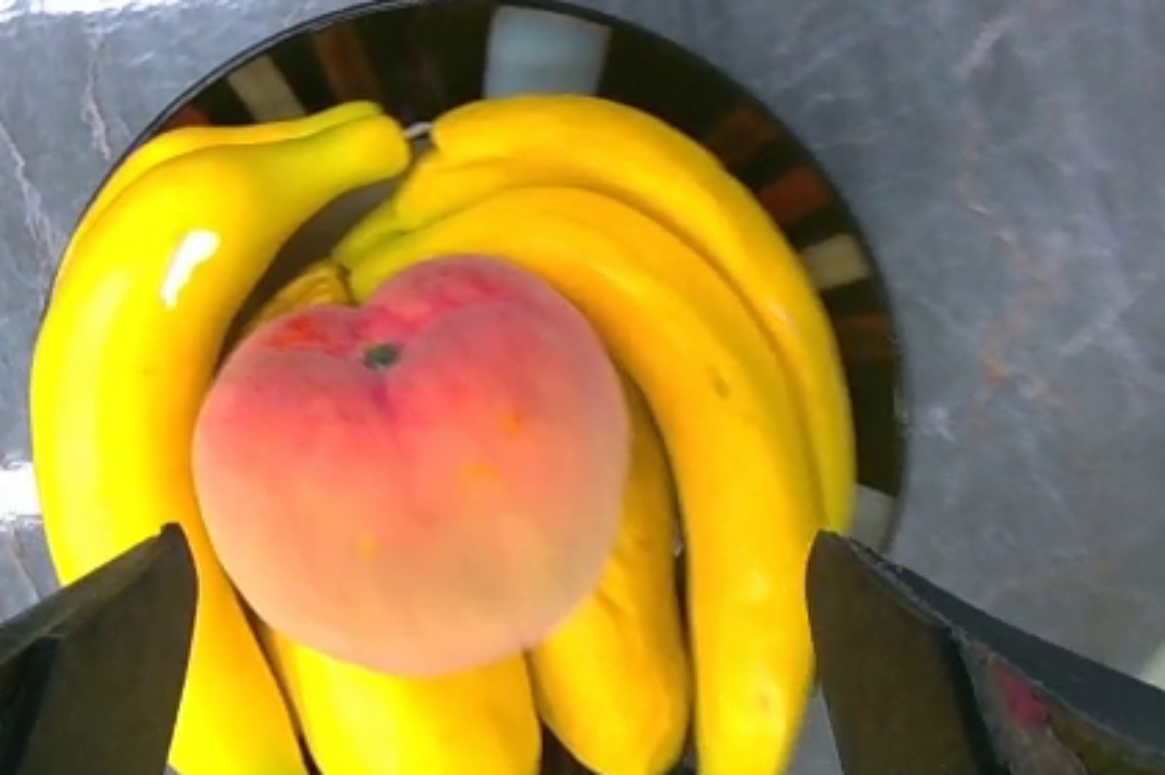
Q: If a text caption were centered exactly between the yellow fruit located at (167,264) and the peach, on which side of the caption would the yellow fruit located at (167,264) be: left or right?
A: left
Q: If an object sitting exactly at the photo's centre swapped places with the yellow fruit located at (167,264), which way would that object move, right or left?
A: left
